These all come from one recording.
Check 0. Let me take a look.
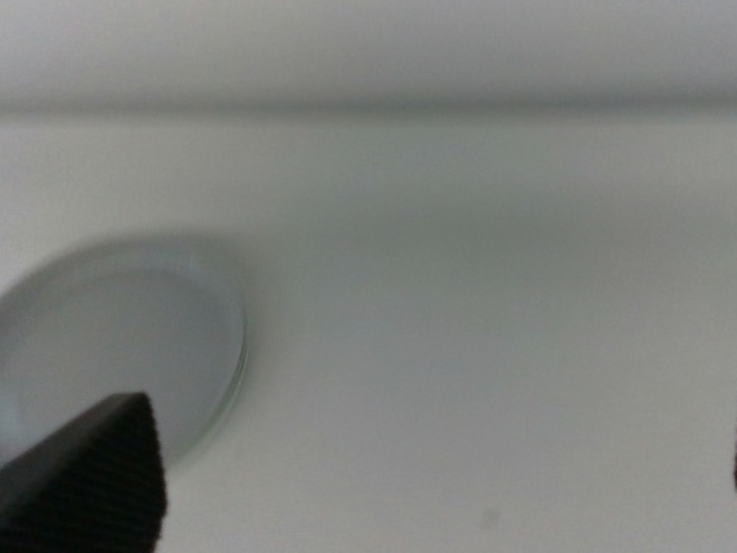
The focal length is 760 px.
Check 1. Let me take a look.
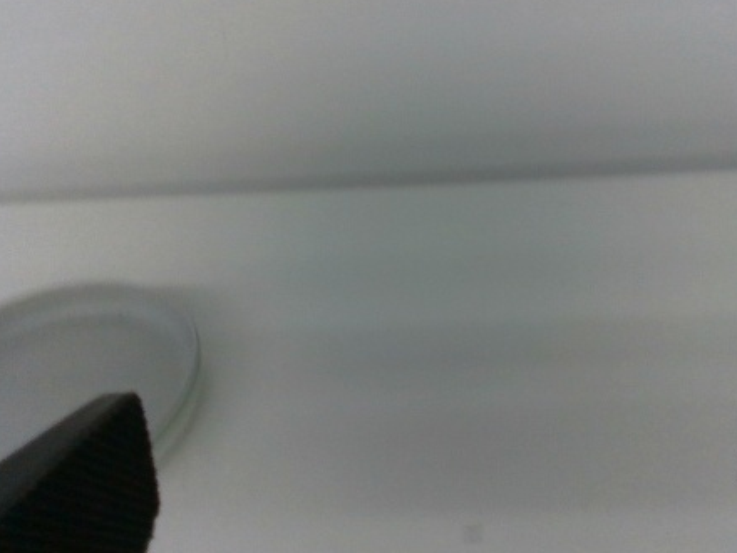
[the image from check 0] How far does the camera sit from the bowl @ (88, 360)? Approx. 49.9 centimetres
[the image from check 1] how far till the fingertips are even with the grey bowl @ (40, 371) Approx. 31.0 centimetres
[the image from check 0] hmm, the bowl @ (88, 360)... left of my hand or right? Left
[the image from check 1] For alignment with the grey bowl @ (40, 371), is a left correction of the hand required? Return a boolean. True
